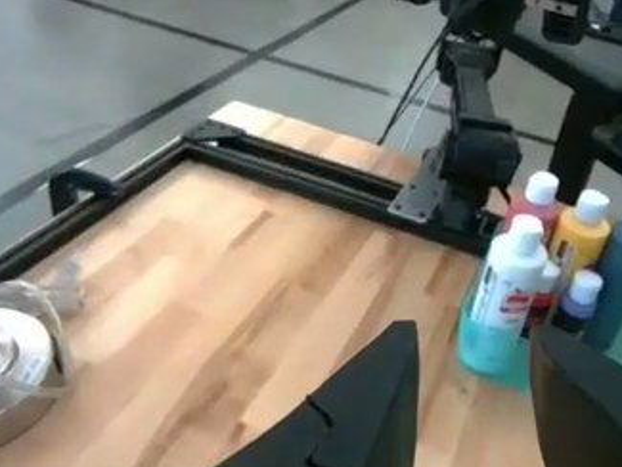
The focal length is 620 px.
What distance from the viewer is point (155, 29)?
3.33 meters

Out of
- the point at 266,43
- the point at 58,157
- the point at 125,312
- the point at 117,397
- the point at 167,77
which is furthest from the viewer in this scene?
the point at 266,43

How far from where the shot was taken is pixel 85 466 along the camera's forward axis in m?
0.49

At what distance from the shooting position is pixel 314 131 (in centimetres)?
92.1

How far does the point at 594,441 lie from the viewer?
0.237 ft

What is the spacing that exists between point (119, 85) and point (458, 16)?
2.53m

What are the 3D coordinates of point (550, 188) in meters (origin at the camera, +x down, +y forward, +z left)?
(-0.042, 0.550, -0.222)

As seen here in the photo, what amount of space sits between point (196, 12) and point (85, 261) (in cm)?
318.8

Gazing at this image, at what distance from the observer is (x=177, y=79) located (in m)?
2.92

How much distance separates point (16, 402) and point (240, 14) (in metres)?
3.42

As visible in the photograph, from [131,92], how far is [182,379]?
2423mm

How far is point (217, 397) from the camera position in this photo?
545 mm

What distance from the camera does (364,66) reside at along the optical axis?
10.503 feet

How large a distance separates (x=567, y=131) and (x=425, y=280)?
0.45 m

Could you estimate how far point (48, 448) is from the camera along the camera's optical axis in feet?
1.65

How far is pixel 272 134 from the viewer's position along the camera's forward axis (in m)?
0.90

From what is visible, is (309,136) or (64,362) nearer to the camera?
(64,362)

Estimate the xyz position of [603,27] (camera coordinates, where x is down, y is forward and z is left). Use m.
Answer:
(-0.351, 0.986, -0.495)

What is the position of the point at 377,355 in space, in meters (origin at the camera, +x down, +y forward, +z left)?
(0.018, 0.091, -0.010)

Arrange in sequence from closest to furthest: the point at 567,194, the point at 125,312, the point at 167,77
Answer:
the point at 125,312 → the point at 567,194 → the point at 167,77

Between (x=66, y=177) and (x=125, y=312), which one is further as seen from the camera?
(x=66, y=177)

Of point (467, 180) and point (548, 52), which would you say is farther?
point (548, 52)

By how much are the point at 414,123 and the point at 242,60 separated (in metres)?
0.94
